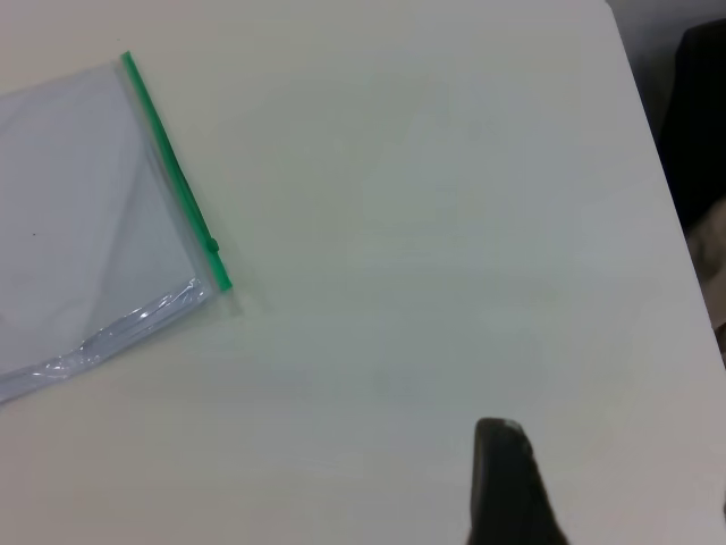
**distance camera point (642,235)
(in m) Tell me briefly.**
0.572 metres or so.

**What's the camera's distance to point (119,132), in m? Answer in a sentence.**
It's 0.631 metres away.

**please estimate depth for point (195,418)
(in m) Tell me briefly.**
Estimated at 0.494 metres.

**What's the z-distance of point (534,421) from the camera, in m? Tell me briefly.**
Estimated at 0.492 metres.

**Figure out whether point (56,316) or point (521,508) is nearer the camera. Answer in a sentence.**
Point (521,508) is closer to the camera.

**How far is point (127,320) from me, looking through this camera, in m? Tell me briefly.**
Close to 0.533 metres.

**In the actual world, point (56,316) is how far from point (642,235), in m? Tell me briefly.**
Estimated: 0.472 metres.

